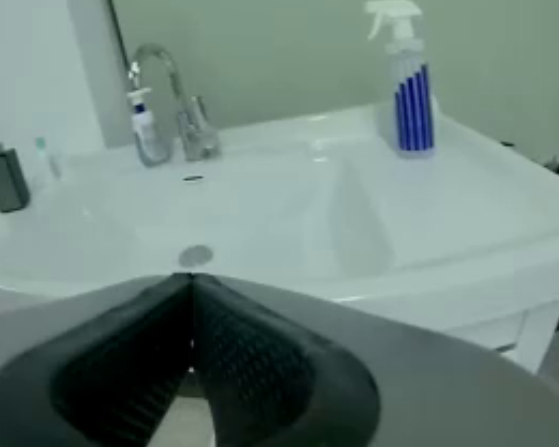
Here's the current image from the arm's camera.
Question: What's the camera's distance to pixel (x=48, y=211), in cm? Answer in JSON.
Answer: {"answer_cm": 56.3}

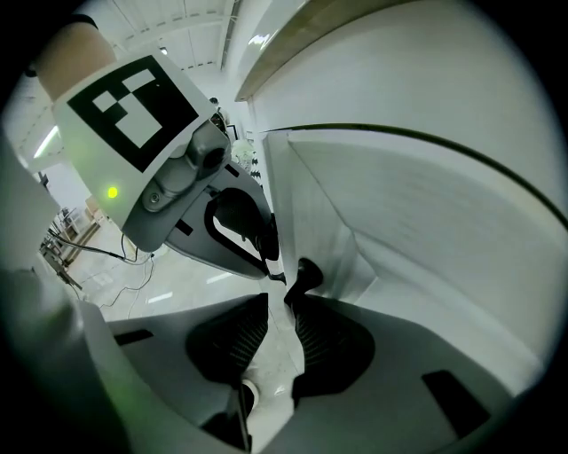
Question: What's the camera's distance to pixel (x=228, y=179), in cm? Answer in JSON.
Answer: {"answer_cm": 11.6}

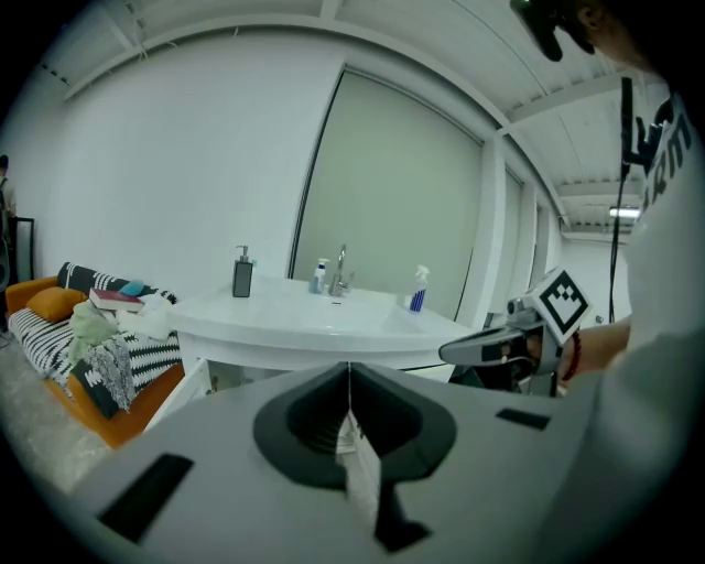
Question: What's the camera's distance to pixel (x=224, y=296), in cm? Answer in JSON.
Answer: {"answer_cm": 49.7}

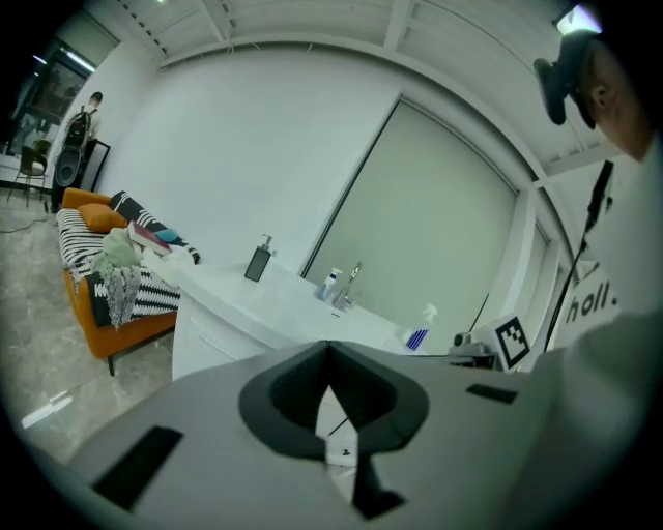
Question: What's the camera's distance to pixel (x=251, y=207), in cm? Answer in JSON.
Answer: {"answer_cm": 81.1}

